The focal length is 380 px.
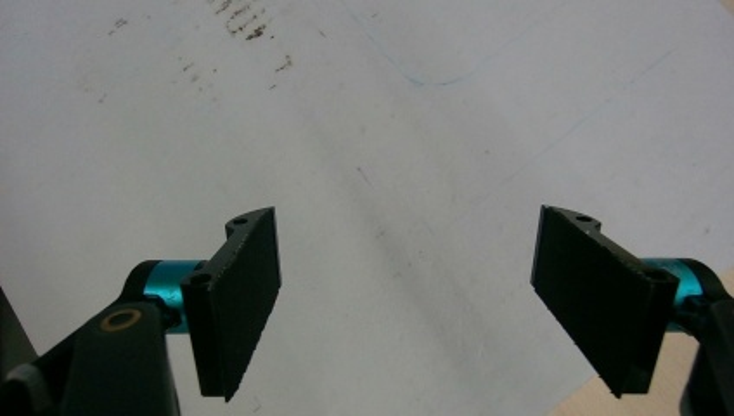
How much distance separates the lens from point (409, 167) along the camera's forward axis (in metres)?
0.248

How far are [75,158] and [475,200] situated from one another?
0.276 meters

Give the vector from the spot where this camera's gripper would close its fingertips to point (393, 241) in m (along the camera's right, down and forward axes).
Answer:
(0.009, 0.015, 0.129)

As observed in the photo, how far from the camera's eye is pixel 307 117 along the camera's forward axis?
0.843ft

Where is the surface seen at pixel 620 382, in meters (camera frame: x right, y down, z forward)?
(0.049, 0.034, 0.072)

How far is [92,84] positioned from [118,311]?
0.915ft

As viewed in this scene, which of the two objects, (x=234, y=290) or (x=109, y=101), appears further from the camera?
(x=109, y=101)

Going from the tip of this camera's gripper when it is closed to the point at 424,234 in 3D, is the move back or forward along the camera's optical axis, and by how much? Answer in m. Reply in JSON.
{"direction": "forward", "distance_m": 0.128}

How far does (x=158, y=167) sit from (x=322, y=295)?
14.3 centimetres

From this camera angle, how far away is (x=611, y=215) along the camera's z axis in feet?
0.778

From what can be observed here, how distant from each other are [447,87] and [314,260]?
0.146m

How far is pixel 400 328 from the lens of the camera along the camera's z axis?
0.763ft

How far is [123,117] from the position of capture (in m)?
0.264

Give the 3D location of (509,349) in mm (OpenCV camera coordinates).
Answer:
(87, 86, 228)

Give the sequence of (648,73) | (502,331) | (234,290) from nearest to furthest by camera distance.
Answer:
(234,290) → (502,331) → (648,73)

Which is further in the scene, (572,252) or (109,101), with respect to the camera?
(109,101)

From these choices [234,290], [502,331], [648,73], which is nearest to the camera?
[234,290]

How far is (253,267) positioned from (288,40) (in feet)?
0.741

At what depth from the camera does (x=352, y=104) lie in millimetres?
257

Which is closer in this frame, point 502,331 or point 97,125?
point 502,331

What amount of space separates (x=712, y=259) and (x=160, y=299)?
299 millimetres

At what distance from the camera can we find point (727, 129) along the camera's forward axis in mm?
242

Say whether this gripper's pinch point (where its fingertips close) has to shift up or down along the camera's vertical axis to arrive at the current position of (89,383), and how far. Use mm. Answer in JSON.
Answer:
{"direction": "down", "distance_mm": 16}

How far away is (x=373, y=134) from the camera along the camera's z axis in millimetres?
253

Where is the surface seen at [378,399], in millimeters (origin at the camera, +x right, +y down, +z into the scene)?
(7, 116, 227)

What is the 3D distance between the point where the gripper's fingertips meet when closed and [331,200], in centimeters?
13.9

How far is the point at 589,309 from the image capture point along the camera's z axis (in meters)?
0.081
